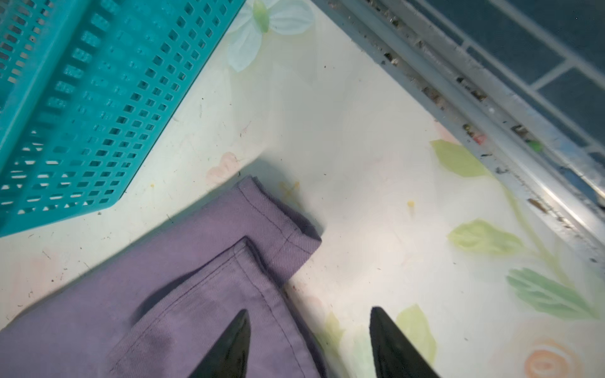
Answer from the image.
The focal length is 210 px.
you're the gripper. is the leg hem at (262,248) less than 4 cm from your fingertips? Format: JSON
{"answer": false}

